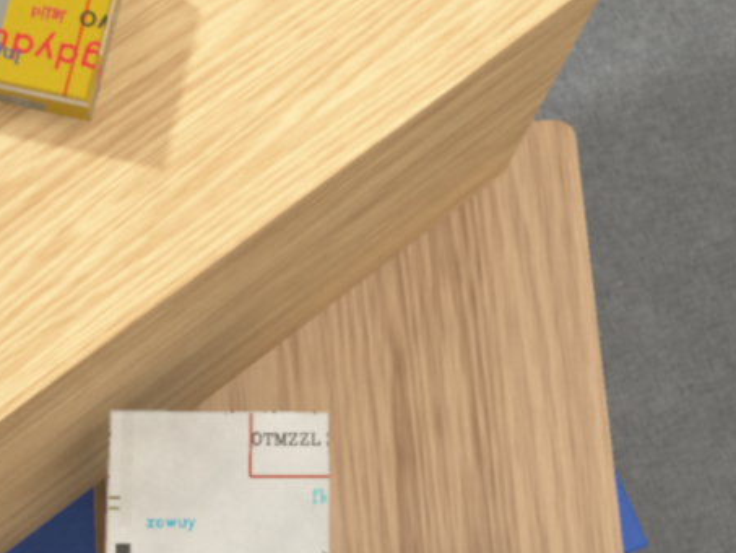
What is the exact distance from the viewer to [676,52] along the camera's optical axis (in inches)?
65.02

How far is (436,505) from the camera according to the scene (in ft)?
2.751

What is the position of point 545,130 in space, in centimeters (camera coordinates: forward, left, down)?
(89.7, -9.8, -8.0)

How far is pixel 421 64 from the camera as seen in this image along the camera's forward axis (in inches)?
24.56

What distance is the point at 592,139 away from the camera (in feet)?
5.311

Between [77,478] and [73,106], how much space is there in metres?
0.245

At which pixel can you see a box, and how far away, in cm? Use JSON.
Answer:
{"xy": [17, 13], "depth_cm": 58.9}

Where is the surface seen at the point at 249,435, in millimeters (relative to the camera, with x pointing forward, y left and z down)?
(670, 49, 65)

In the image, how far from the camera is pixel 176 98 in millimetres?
611

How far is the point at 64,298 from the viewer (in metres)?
0.588

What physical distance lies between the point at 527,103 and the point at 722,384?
2.851ft

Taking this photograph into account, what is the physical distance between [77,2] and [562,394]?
1.230 feet

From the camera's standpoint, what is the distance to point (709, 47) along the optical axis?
65.21 inches

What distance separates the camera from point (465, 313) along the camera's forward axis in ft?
2.843
